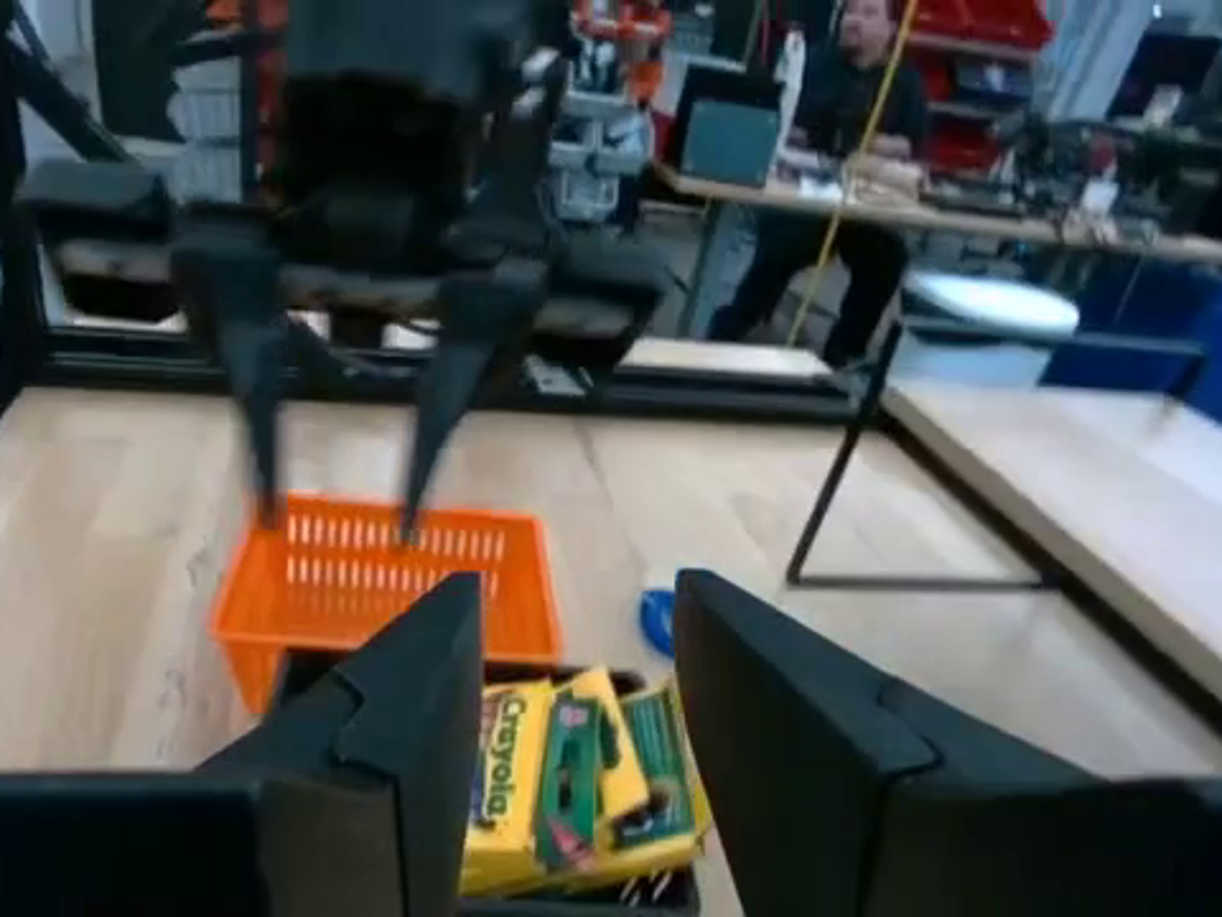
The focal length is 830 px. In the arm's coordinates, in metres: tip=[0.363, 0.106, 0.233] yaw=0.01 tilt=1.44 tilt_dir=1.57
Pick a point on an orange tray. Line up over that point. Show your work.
Orange tray: pixel (324, 576)
Going straight down, the gripper lands: below the picture
Gap right in the picture ≈ -0.087 m
Gap up in the picture ≈ 0.283 m
Picture right, in the arm's axes = (cos(yaw), sin(yaw)) = (cos(0.01), sin(0.01)) = (1.000, 0.010)
Picture up, in the arm's axes = (-sin(yaw), cos(yaw)) = (-0.010, 1.000)
Move = gap right * picture right + gap up * picture up = -0.087 * (1.000, 0.010) + 0.283 * (-0.010, 1.000) = (-0.090, 0.282) m
New position = tip + move = (0.363, 0.106) + (-0.090, 0.282) = (0.273, 0.388) m
Length of the move = sqrt((-0.090)^2 + 0.282^2) = 0.296 m
Lined up to begin with (within 0.02 m)? 0.296 >= 0.02, so no
